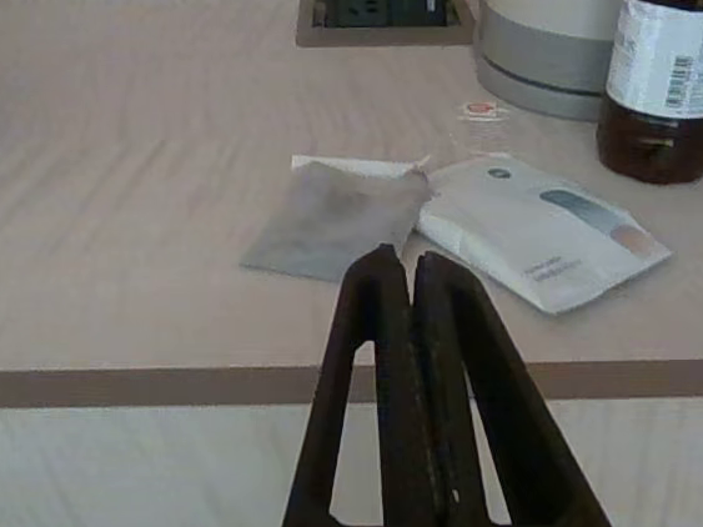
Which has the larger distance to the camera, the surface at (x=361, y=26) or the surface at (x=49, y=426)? The surface at (x=361, y=26).
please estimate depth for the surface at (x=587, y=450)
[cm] Approx. 36.7 centimeters.
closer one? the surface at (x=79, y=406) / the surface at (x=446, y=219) The surface at (x=79, y=406).
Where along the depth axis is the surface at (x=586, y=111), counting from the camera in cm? Approx. 54.1 centimeters.
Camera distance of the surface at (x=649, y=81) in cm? Approx. 43.6 centimeters.
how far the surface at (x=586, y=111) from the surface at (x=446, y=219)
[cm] Approx. 18.2 centimeters.
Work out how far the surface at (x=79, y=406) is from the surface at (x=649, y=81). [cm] Approx. 33.2 centimeters.
